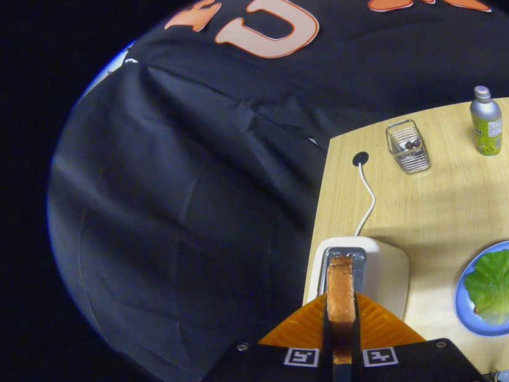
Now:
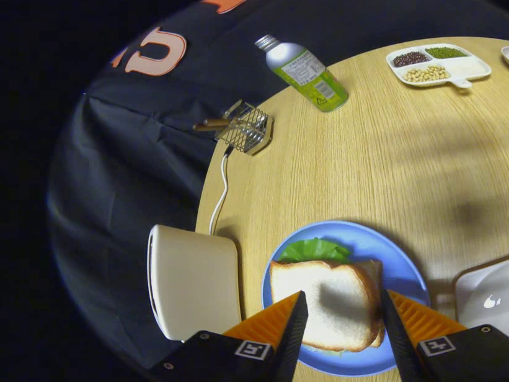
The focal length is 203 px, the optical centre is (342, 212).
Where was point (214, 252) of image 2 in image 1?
[399, 259]
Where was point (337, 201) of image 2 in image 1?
[507, 228]
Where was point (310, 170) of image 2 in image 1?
[483, 201]
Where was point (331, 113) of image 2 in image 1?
[490, 157]
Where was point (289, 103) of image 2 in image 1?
[437, 132]
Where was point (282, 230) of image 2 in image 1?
[463, 244]
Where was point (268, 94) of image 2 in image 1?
[382, 106]
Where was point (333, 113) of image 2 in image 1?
[491, 158]
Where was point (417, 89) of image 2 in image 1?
out of view
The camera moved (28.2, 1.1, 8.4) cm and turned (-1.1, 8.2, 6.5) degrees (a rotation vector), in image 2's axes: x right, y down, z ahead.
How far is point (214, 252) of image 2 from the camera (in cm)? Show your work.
Match in image 1: (399, 259)
Lens distortion: too large to triangulate
Estimated depth: about 28.6 cm
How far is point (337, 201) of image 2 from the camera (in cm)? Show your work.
Match in image 1: (507, 228)
Lens distortion: too large to triangulate
Estimated depth: about 25.8 cm
